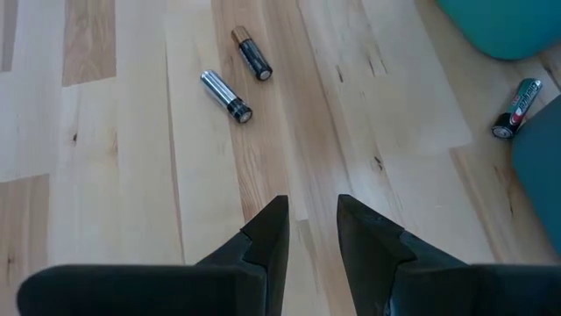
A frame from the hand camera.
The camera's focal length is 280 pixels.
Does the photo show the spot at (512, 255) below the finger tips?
yes
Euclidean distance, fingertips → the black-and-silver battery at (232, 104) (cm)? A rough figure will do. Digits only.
13
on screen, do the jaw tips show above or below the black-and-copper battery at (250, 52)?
below
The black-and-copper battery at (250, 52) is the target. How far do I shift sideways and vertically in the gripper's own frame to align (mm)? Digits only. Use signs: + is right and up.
[-38, 58]
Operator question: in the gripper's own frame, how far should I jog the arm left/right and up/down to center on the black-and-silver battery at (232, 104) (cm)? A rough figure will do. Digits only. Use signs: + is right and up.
[-5, 2]
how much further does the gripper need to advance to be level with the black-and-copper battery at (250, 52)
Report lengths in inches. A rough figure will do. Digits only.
6
